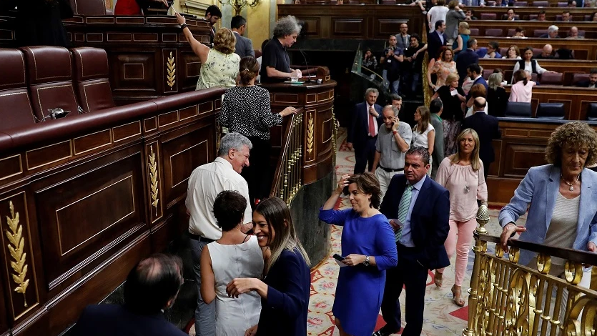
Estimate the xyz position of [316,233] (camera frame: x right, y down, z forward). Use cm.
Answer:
(18, 68, 525)

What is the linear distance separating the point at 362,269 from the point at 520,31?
10037 millimetres

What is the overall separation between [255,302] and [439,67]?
247 inches

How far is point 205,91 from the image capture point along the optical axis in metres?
3.83

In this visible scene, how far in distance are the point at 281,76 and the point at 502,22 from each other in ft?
29.3

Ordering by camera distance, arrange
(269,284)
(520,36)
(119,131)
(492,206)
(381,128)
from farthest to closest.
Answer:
1. (520,36)
2. (492,206)
3. (381,128)
4. (119,131)
5. (269,284)

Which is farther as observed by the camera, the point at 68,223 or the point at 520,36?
the point at 520,36

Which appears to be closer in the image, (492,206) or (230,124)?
(230,124)

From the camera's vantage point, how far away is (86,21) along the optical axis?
15.7 ft

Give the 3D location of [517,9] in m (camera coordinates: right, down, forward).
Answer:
(5.60, -4.06, 13.21)

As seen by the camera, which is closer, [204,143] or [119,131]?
[119,131]

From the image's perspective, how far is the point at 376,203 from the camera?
3.00 metres

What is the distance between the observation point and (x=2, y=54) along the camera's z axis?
10.4ft

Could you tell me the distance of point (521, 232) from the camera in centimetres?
281

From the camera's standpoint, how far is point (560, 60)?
31.8 ft

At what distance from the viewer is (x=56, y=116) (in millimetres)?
3203

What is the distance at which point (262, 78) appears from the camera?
5.02 m

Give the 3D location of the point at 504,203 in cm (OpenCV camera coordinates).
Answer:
(289, 50, 722)

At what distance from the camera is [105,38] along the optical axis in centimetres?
475

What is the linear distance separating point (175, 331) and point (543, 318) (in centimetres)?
146

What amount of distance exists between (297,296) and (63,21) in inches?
158

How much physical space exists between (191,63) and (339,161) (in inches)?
174

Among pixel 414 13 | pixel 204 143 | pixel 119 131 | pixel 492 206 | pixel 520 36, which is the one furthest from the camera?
pixel 414 13
